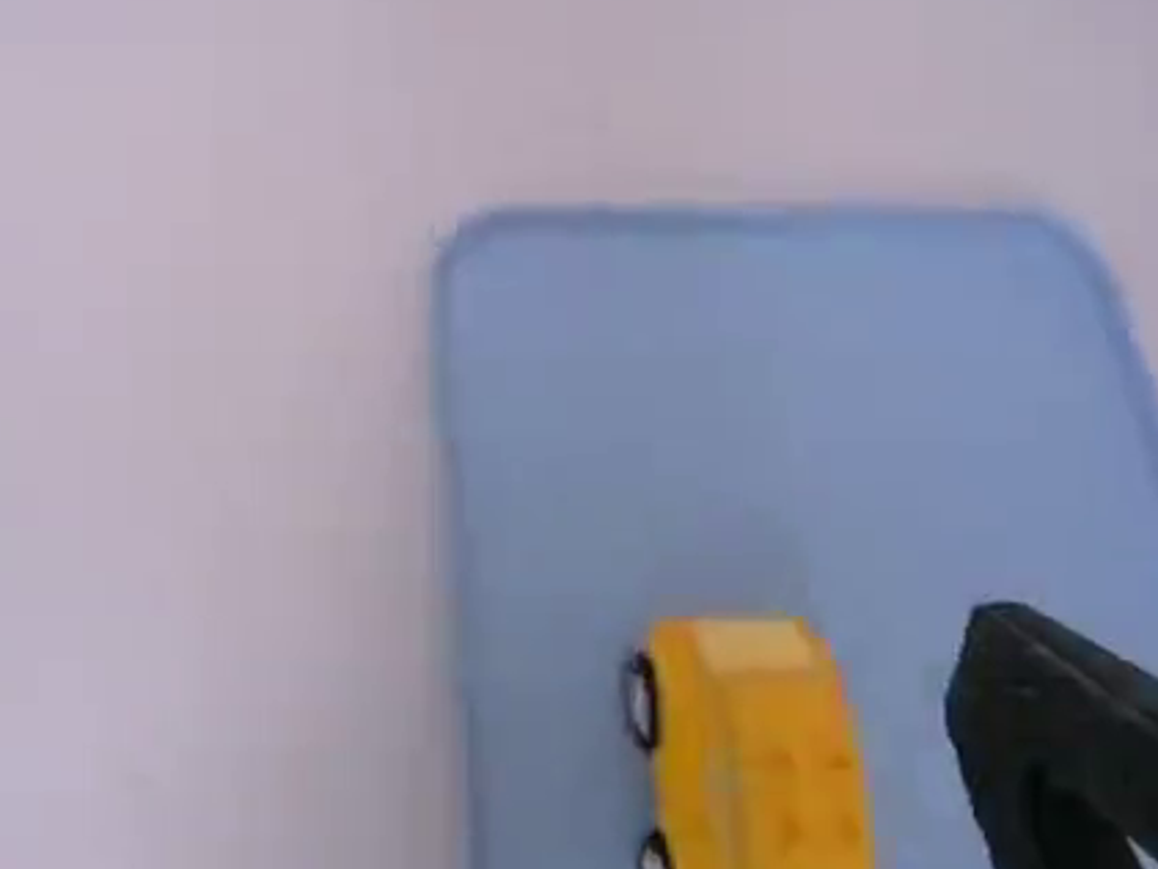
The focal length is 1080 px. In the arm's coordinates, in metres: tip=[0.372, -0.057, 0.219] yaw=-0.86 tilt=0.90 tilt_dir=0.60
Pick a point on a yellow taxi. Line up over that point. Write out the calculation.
Yellow taxi: at (779, 790)
Going straight down, the gripper lands at: (337, 749)
Offset right in the picture ~ 0.106 m
Offset up in the picture ~ -0.011 m
Picture right, in the arm's axes = (cos(yaw), sin(yaw)) = (cos(-0.86), sin(-0.86)) = (0.652, -0.758)
Picture up, in the arm's axes = (-sin(yaw), cos(yaw)) = (0.758, 0.652)
Move = offset right * picture right + offset up * picture up = 0.106 * (0.652, -0.758) + (-0.011) * (0.758, 0.652) = (0.061, -0.088) m
Target = tip + move = (0.372, -0.057) + (0.061, -0.088) = (0.433, -0.145) m
Distance to move = sqrt(0.061**2 + (-0.088)**2) = 0.107 m
Lined up to begin with (within 0.02 m)? 0.107 >= 0.02, so no
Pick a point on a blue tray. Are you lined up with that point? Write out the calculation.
Blue tray: at (738, 402)
Going straight down, the gripper lands at: (337, 749)
Offset right in the picture ~ 0.140 m
Offset up in the picture ~ 0.115 m
Picture right, in the arm's axes = (cos(yaw), sin(yaw)) = (cos(-0.86), sin(-0.86)) = (0.652, -0.758)
Picture up, in the arm's axes = (-sin(yaw), cos(yaw)) = (0.758, 0.652)
Move = offset right * picture right + offset up * picture up = 0.140 * (0.652, -0.758) + 0.115 * (0.758, 0.652) = (0.178, -0.031) m
Target = tip + move = (0.372, -0.057) + (0.178, -0.031) = (0.550, -0.088) m
Distance to move = sqrt(0.178**2 + (-0.031)**2) = 0.181 m
Lined up (within 0.02 m)? 0.181 >= 0.02, so no
